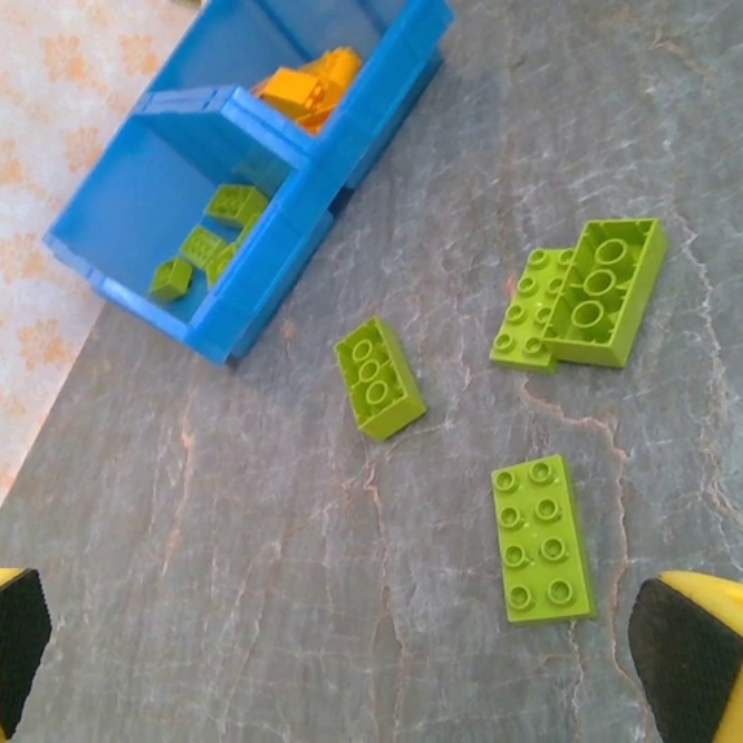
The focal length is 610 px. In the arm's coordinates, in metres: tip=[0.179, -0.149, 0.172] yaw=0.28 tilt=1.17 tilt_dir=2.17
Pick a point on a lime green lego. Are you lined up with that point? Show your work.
Lime green lego: pixel (545, 568)
Where the gripper would land if lowered straight down: (649, 704)
Error right in the image ≈ -0.023 m
Error up in the image ≈ 0.048 m
Image right, in the arm's axes = (cos(yaw), sin(yaw)) = (cos(0.28), sin(0.28)) = (0.961, 0.276)
Image up, in the arm's axes = (-sin(yaw), cos(yaw)) = (-0.276, 0.961)
Move = error right × image right + error up × image up = -0.023 × (0.961, 0.276) + 0.048 × (-0.276, 0.961) = (-0.035, 0.040) m
Goal = tip + move = (0.179, -0.149) + (-0.035, 0.040) = (0.144, -0.109) m
Distance to move = √((-0.035)² + 0.040²) = 0.053 m
Lined up (within 0.02 m)? 0.053 ≥ 0.02, so no
